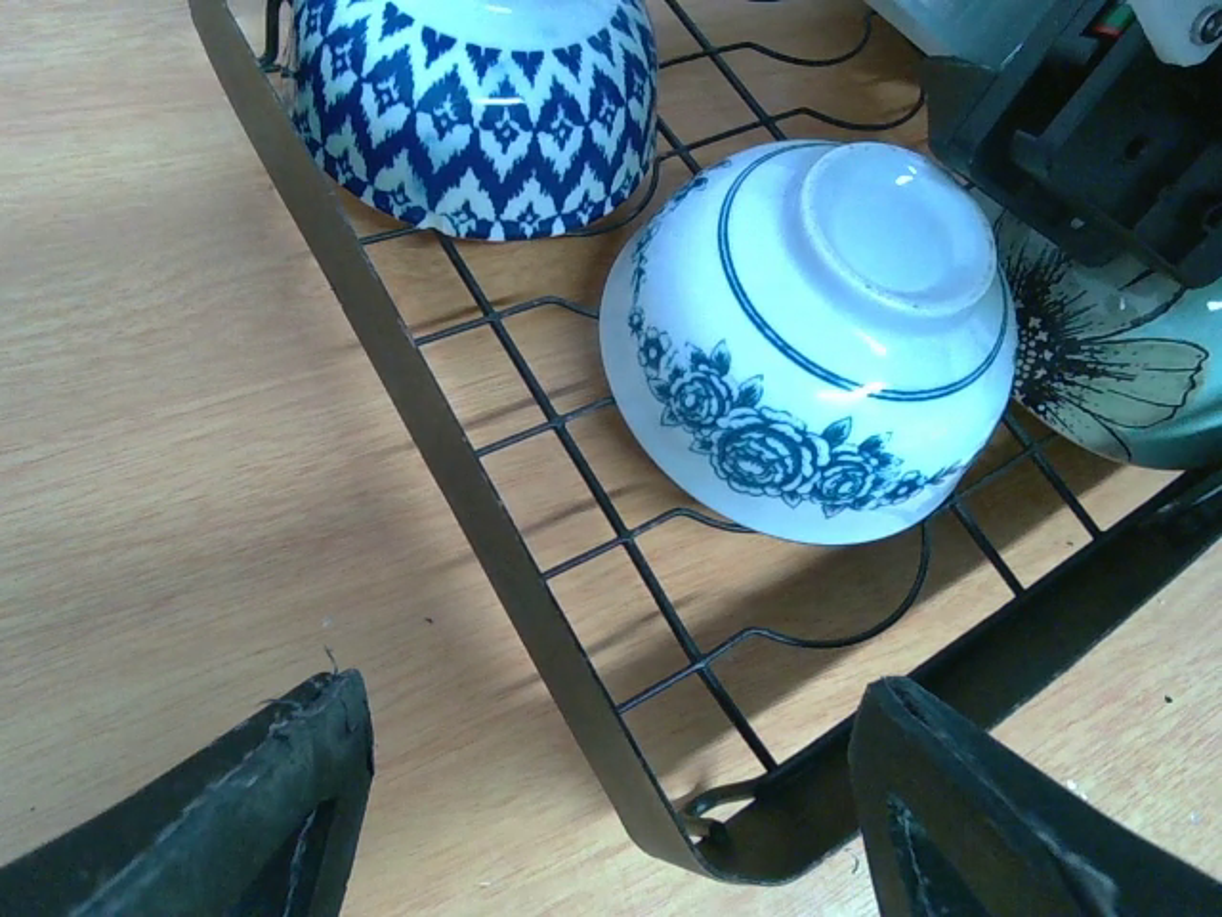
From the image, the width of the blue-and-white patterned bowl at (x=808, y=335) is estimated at 9 cm.
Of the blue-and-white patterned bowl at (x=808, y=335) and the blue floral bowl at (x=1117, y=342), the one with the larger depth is the blue floral bowl.
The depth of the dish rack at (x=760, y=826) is 15 cm.
